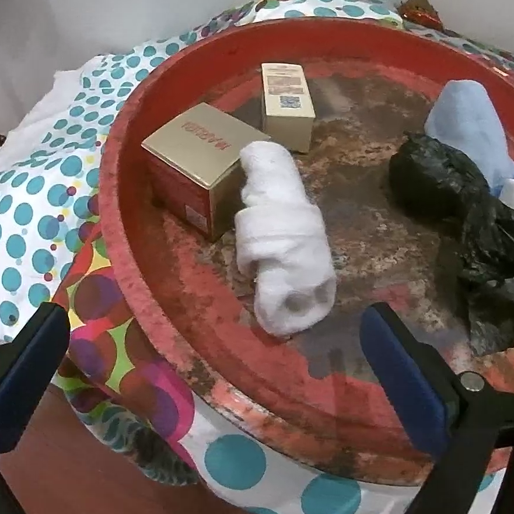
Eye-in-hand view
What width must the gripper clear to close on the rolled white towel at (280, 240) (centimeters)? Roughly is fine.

4 cm

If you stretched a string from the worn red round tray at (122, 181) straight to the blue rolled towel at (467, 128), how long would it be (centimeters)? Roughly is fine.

21 cm

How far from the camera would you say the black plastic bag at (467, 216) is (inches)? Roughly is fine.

6 in

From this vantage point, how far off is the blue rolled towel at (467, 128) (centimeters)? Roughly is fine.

19 cm

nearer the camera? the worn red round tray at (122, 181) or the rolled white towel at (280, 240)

the rolled white towel

